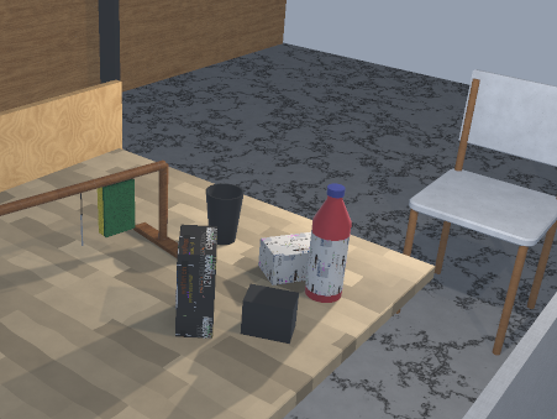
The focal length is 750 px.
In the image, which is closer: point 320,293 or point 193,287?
point 193,287

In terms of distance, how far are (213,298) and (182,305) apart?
0.051m

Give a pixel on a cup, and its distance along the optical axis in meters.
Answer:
(224, 210), 1.435 meters

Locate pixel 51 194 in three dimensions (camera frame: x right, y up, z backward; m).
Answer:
(-0.380, 0.025, -1.223)

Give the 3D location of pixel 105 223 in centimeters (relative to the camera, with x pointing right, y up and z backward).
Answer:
(-31.5, -2.5, -133.7)

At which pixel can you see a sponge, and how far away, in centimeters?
(116, 208), 134.3 centimeters

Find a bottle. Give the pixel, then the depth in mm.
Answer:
(329,247), 1275 mm

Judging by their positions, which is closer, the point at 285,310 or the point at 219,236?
the point at 285,310

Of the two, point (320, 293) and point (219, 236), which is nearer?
point (320, 293)

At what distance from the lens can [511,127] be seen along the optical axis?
276.4cm

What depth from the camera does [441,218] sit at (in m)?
2.588

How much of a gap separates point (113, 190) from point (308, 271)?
377mm

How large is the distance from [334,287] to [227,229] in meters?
0.263

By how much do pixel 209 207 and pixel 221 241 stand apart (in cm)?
7.7

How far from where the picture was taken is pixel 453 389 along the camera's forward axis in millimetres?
2463

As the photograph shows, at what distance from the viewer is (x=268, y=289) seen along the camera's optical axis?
1.225 m

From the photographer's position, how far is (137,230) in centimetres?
149.0

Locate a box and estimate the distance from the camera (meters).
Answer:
(195, 281), 1.150 meters

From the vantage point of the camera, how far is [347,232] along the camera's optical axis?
4.188 feet

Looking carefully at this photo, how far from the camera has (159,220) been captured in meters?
1.432

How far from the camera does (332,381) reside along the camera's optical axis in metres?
2.443
